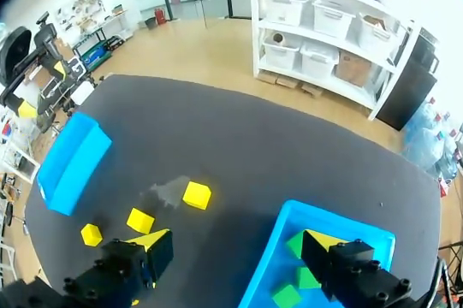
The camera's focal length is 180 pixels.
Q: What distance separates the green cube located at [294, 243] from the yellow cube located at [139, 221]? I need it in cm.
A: 23 cm
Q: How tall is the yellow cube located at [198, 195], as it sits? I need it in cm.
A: 3 cm
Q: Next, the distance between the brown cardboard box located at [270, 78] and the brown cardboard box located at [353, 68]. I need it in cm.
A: 71 cm
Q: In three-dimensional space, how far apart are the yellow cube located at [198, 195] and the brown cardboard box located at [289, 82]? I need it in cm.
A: 143 cm
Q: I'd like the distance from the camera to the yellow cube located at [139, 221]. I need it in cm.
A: 24 cm
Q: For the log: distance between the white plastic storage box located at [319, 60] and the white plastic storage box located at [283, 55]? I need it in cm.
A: 28 cm
